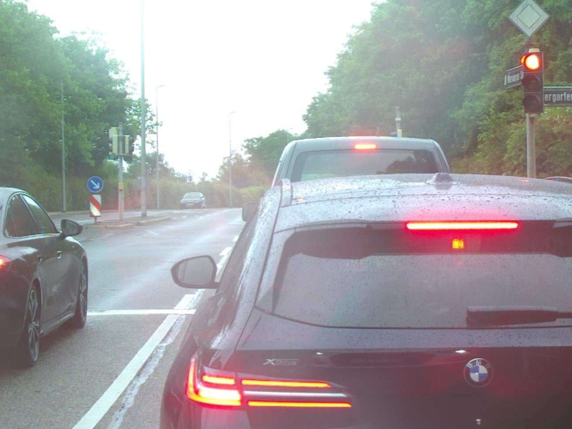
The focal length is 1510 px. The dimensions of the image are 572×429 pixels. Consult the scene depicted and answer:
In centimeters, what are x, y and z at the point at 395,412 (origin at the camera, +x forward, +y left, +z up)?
(419, -31, -55)

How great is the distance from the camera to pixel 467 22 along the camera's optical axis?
210 feet

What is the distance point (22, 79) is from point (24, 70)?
568 millimetres

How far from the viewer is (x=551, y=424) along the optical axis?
4140mm

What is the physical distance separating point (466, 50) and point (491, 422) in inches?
2422

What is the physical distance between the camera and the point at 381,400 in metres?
4.16

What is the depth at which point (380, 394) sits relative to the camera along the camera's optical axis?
4.14 m

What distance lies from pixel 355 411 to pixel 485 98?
5620 centimetres

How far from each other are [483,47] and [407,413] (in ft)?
206

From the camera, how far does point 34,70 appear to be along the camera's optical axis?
80.2 metres

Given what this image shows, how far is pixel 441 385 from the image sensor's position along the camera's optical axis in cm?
415

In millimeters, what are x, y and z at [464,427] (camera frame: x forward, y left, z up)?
(4169, -495, -585)

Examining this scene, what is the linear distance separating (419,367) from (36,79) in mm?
76562

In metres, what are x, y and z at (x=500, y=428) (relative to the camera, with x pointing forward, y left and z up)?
(4.16, -0.59, -0.59)

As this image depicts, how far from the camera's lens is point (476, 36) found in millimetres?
64715

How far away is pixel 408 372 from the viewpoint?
4.17 meters

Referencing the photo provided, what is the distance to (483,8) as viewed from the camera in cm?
6133
